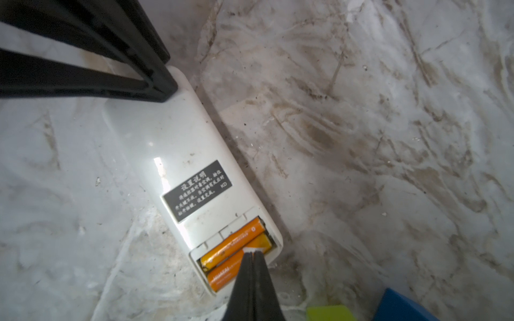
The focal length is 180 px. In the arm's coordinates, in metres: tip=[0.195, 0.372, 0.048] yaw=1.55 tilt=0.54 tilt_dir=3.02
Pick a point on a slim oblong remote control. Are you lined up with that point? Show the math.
Slim oblong remote control: pixel (178, 155)
Going straight down, the gripper lands at: (249, 250)
Error right in the picture ~ -0.042 m
Error up in the picture ~ 0.053 m
Picture right, in the arm's axes = (cos(yaw), sin(yaw)) = (cos(1.55), sin(1.55)) = (0.021, 1.000)
Picture up, in the arm's axes = (-sin(yaw), cos(yaw)) = (-1.000, 0.021)
Move = error right * picture right + error up * picture up = -0.042 * (0.021, 1.000) + 0.053 * (-1.000, 0.021) = (-0.054, -0.041) m
New position = tip + move = (0.195, 0.372) + (-0.054, -0.041) = (0.141, 0.331) m
Distance to move = sqrt((-0.054)**2 + (-0.041)**2) = 0.068 m
Lined up (within 0.02 m)? 0.068 >= 0.02, so no
